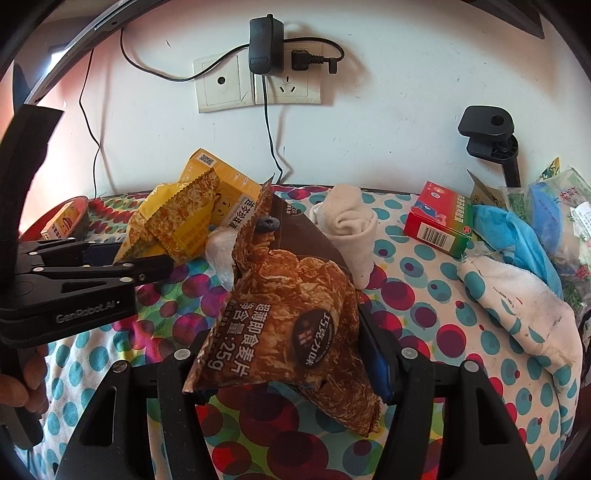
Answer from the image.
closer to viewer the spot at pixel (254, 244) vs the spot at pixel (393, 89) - the spot at pixel (254, 244)
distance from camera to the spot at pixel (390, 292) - 16.8 centimetres
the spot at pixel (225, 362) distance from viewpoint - 6.1 centimetres
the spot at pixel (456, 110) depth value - 21.1 centimetres
